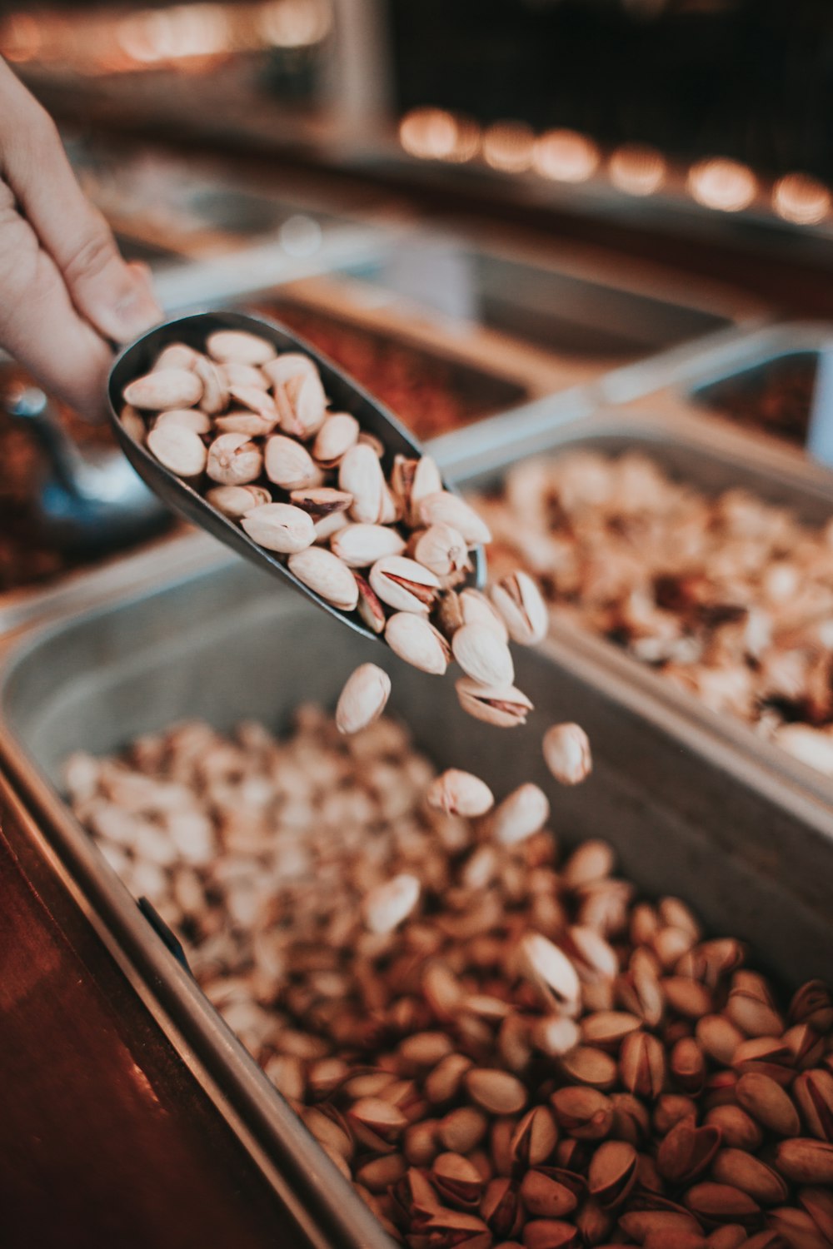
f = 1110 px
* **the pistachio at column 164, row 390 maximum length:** 1.9 cm.
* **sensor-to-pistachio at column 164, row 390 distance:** 27.6 cm.
